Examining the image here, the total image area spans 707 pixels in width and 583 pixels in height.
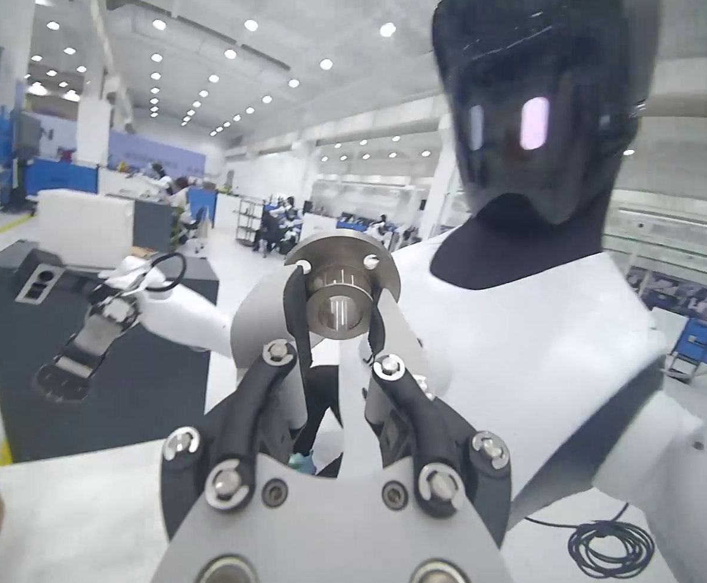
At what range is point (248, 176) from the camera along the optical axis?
7.306 metres

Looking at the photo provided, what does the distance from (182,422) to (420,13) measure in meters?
6.104

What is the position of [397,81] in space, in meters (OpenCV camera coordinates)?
(0.930, -4.437, 5.964)

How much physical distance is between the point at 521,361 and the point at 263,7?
22.425 feet

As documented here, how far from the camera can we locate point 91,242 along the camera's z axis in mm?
891

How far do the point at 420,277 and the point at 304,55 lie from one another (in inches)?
288.67

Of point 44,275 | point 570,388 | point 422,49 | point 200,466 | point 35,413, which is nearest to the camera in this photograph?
point 200,466

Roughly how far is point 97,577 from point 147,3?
26.562ft

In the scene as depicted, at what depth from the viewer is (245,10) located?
468.4 cm

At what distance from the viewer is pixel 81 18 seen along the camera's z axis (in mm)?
4331

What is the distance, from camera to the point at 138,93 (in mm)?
5989

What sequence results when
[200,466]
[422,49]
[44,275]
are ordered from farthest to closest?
1. [422,49]
2. [44,275]
3. [200,466]

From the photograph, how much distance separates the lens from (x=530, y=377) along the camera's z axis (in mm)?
212

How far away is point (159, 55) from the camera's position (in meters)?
5.795

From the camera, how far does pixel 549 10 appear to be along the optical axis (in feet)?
0.593

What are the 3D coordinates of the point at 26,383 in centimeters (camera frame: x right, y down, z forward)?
(-117.3, 33.1, 85.7)

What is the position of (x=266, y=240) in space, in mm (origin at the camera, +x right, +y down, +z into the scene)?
(-1864, -1088, 5981)

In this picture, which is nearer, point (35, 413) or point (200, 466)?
point (200, 466)

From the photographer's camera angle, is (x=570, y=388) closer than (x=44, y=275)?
Yes

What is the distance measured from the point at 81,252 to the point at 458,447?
49.76 inches

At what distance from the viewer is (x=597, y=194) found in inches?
10.05

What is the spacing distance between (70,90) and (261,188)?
4.514 meters

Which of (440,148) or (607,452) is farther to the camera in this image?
(440,148)
